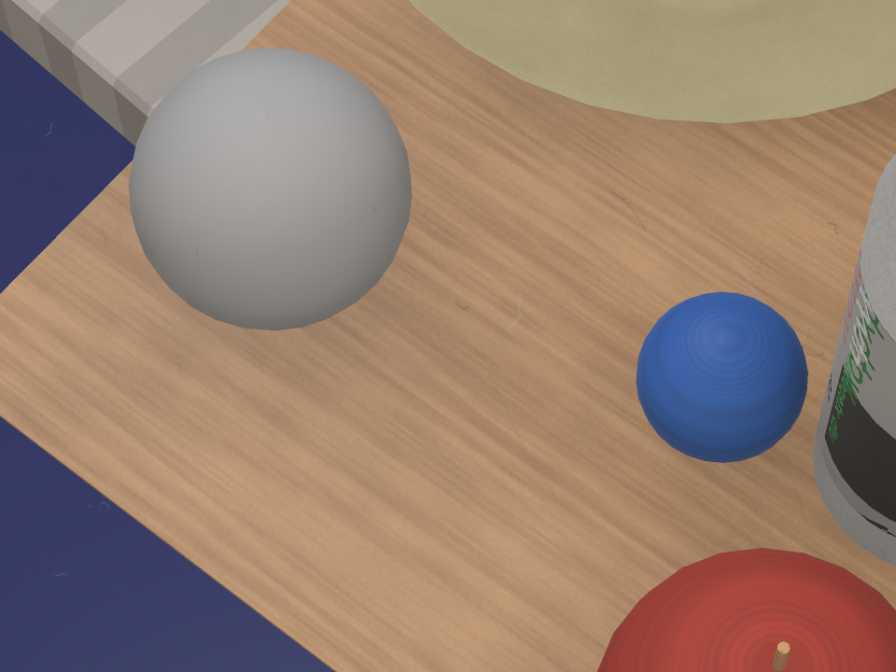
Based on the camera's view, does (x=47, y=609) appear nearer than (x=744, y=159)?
No

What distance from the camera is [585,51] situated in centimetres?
65.6

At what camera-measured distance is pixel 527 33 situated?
2.160ft

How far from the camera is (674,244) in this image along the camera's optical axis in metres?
0.645

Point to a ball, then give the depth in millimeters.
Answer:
[270, 189], 582 millimeters

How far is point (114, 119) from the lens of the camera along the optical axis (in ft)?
2.269

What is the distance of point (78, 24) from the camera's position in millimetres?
681

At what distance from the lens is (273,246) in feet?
1.922

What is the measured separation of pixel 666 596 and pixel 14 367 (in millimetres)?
183

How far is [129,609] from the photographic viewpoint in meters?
1.459

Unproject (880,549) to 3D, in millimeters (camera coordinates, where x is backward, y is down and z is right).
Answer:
(-601, 49, 100)

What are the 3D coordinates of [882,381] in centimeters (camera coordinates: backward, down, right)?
(-54.1, 0.9, 9.0)

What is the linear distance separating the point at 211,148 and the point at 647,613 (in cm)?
14.5

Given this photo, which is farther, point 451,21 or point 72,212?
point 72,212

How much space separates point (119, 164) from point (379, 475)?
1005mm

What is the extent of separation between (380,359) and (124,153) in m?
0.992

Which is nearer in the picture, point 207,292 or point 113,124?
point 207,292

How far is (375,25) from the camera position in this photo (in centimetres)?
67.7
